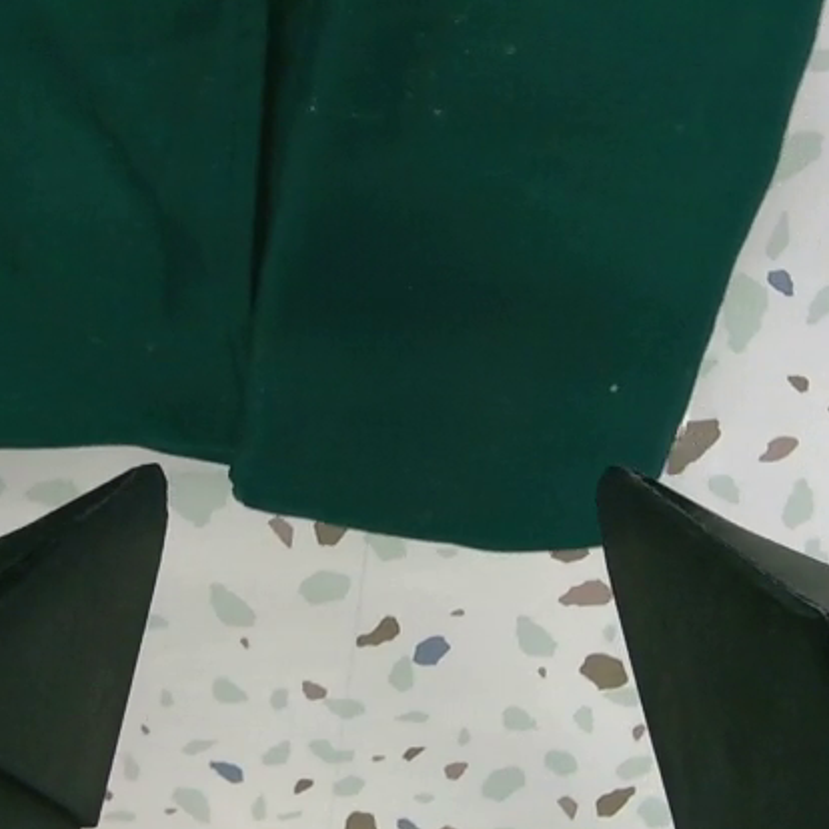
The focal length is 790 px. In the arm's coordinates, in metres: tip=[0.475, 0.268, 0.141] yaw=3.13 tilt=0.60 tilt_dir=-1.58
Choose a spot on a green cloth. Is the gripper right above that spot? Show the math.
Green cloth: pixel (347, 199)
Going straight down, the gripper lands at: (383, 391)
Offset right in the image ≈ -0.009 m
Offset up in the image ≈ 0.050 m
Image right, in the arm's axes = (cos(yaw), sin(yaw)) = (cos(3.13), sin(3.13)) = (-1.000, 0.012)
Image up, in the arm's axes = (-sin(yaw), cos(yaw)) = (-0.012, -1.000)
Move = offset right × image right + offset up × image up = -0.009 × (-1.000, 0.012) + 0.050 × (-0.012, -1.000) = (0.008, -0.050) m
Target = tip + move = (0.475, 0.268) + (0.008, -0.050) = (0.483, 0.218) m
Distance to move = √(0.008² + (-0.050)²) = 0.051 m
Lined up (within 0.02 m)? 0.051 ≥ 0.02, so no
